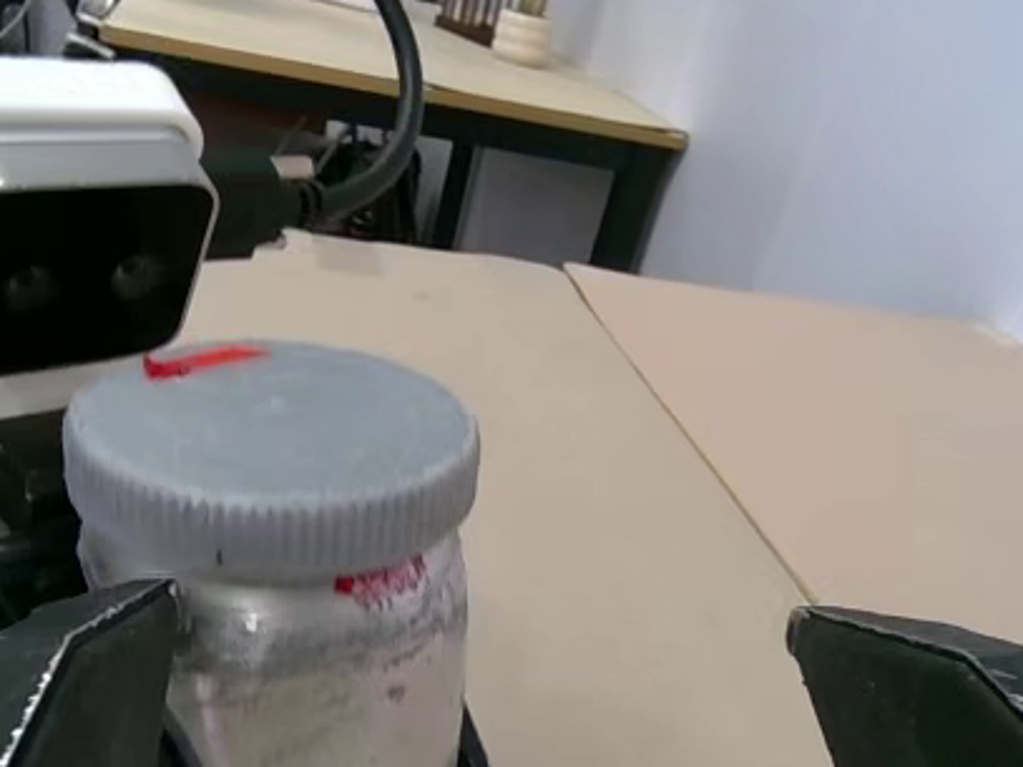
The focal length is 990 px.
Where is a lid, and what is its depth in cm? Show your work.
Location: (272, 458)
Opposite edges: (66, 463), (478, 463)
Apparent size = 478 − 66 = 412 px
Actual size ≈ 5.1 cm
Distance = focal length × actual size ÷ apparent size = 990 × 5.1 ÷ 412 = 12.3 cm
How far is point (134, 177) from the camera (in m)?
0.144
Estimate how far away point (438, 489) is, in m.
0.121
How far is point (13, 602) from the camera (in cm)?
15.4
